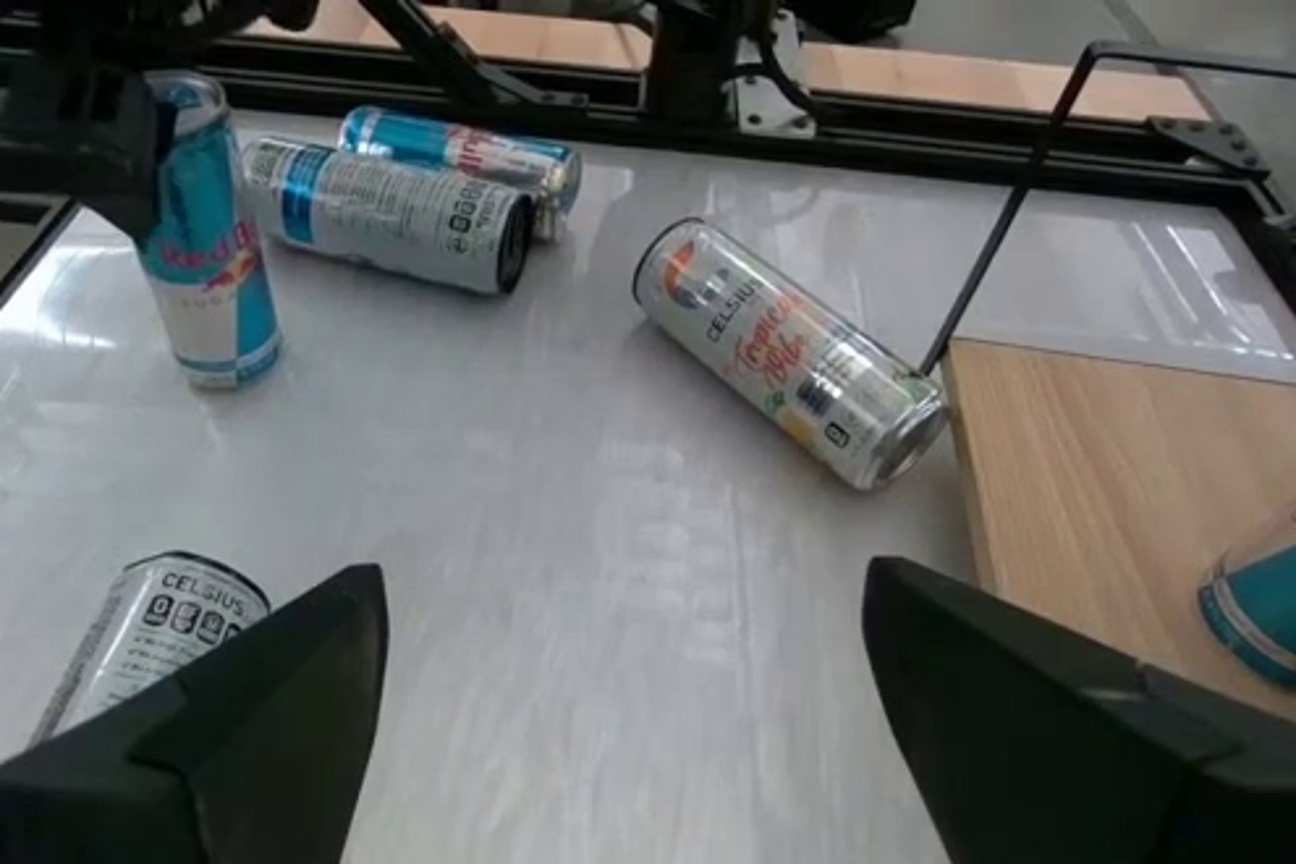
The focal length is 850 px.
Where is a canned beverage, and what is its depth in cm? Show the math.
Location: (200, 250)
Edge pixels: (144, 241), (249, 217)
Size in the image = sqrt((249 - 144)^2 + (241 - 217)^2) = 108 px
Physical size ≈ 4.3 cm
Distance from the camera = focal length * physical size / size in the image = 850 * 4.3 / 108 = 33.8 cm
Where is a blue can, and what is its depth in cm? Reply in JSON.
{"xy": [1294, 590], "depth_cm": 26.7}
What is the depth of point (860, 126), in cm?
58.5
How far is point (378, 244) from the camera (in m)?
0.444
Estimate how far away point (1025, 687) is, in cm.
7.5
